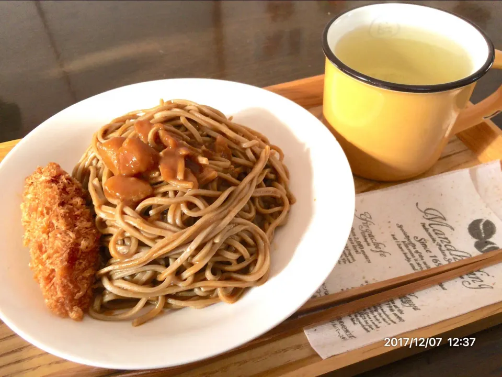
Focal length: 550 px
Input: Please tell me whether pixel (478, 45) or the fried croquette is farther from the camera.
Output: pixel (478, 45)
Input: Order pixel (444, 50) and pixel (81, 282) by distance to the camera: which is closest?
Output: pixel (81, 282)
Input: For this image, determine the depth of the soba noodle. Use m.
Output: 0.304
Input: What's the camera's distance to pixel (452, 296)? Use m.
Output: 0.303
